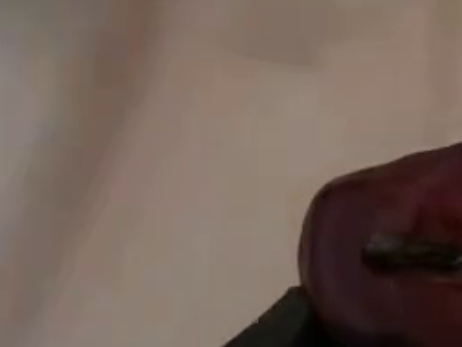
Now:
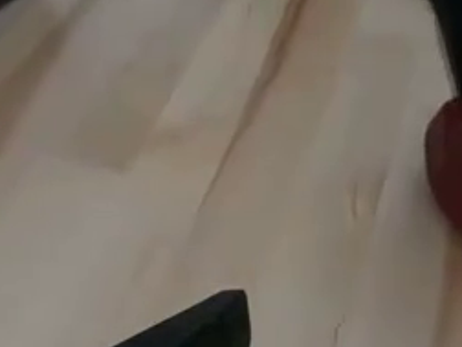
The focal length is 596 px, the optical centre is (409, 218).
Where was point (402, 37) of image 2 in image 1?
out of view
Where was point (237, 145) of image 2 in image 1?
[448, 18]
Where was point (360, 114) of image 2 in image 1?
out of view
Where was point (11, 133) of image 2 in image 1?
[156, 32]
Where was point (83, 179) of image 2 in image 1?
[265, 81]
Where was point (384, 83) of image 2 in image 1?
out of view
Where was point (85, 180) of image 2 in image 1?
[268, 83]
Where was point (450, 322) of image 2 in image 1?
out of view
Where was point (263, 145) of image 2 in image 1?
out of view
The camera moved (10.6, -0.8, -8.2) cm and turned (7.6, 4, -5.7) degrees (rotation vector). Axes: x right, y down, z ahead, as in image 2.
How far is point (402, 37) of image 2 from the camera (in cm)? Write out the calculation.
In image 1: out of view, so can't triangulate
Estimated depth ≈ 42.7 cm
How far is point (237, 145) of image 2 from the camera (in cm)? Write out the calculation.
In image 1: (448, 18)
Lens distortion: small
Without the rotation = (448, 18) rotated by (-7.6, -4, 5.7) degrees = (421, 106)
Parallax in x = 421 - 237 = 184 px
Pixels from centre = 421 - 409 = 12 px
Depth = (focal length · move right - pixels from centre · move ahead) / parallax = (596 · 10.6 - 12 · (-8.2)) / 184 = (6317.6 - (-98.4)) / 184 = 6416 / 184 = 34.9 cm
